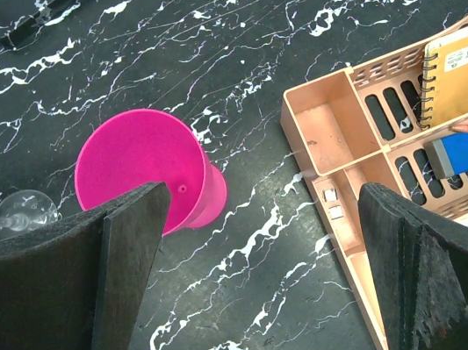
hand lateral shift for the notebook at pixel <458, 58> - 19 cm to the right
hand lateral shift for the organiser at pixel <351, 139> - 9 cm to the right
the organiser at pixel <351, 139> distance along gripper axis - 16 cm
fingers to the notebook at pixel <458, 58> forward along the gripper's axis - 20 cm
